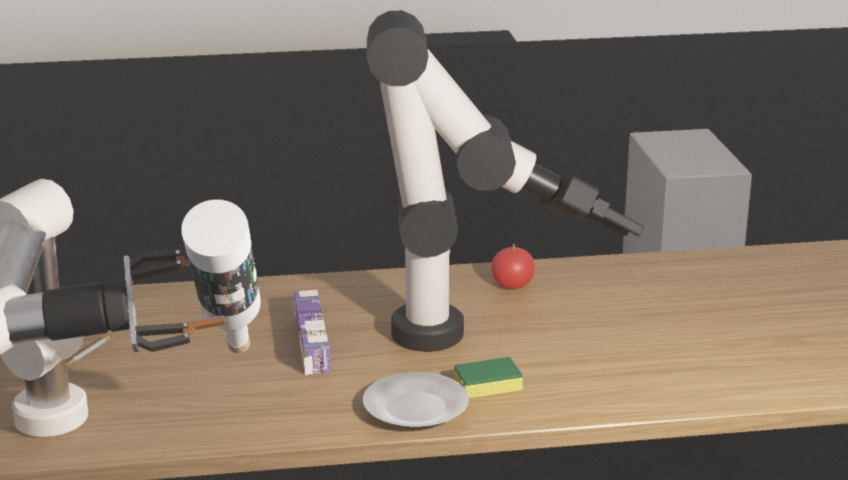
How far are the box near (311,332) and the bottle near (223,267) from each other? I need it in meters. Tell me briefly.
My estimate is 0.51 metres.
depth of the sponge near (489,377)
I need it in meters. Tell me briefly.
2.07 metres or so.
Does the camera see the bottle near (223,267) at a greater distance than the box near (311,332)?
no
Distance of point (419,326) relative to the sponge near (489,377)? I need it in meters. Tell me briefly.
~0.18 metres
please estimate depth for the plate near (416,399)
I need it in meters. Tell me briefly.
Roughly 2.06 metres.
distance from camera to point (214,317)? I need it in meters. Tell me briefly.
1.76 metres, roughly.
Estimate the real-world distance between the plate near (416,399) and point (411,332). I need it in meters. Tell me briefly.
Estimated: 0.16 metres.
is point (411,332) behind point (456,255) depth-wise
no
